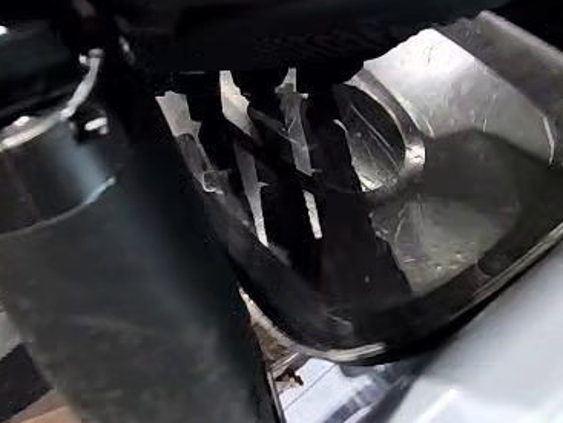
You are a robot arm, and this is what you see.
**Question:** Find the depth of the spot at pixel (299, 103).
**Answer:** 14.6cm

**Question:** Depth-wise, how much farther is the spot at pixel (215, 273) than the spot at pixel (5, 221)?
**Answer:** 2.1cm

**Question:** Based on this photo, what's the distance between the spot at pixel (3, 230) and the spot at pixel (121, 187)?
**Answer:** 1.5cm

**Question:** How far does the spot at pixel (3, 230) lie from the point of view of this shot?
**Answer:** 5.0cm

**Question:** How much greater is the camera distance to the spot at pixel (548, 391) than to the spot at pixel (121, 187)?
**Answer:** 6.2cm

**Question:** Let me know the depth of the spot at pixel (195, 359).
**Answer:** 6.9cm

